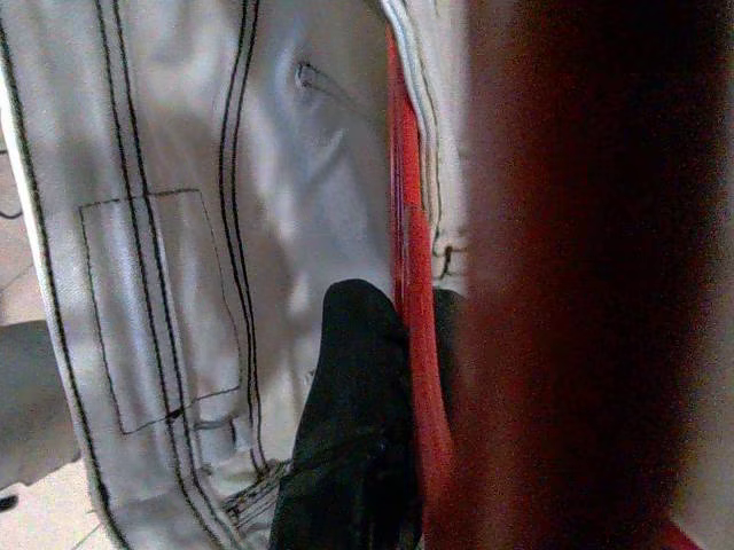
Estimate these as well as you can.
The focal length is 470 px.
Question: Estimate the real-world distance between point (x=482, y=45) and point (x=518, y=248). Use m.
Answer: Approx. 0.049 m.

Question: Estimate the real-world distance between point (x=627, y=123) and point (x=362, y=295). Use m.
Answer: Approx. 0.078 m.

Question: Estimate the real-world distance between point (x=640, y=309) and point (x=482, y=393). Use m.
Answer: Approx. 0.049 m.

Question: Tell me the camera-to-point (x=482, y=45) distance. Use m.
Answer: Approx. 0.110 m.

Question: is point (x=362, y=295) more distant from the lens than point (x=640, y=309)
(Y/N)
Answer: N.

